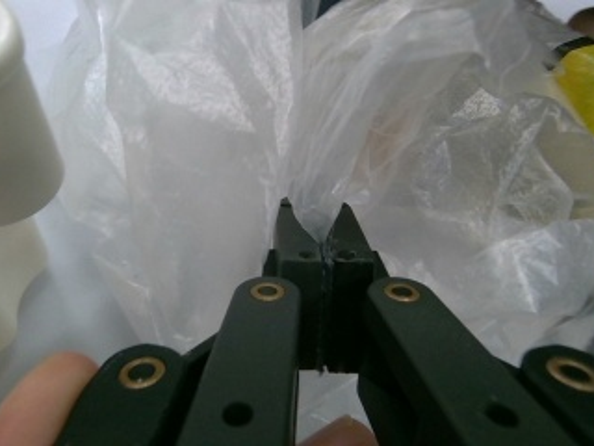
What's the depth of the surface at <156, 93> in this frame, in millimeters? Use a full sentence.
The distance between the lens and the surface at <156, 93> is 130 mm.
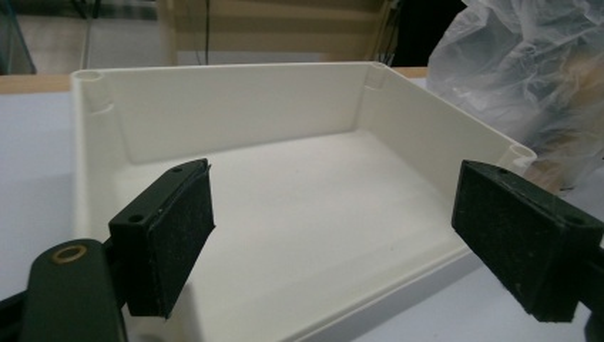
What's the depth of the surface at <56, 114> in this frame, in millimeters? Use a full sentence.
The distance between the lens and the surface at <56, 114> is 313 mm.
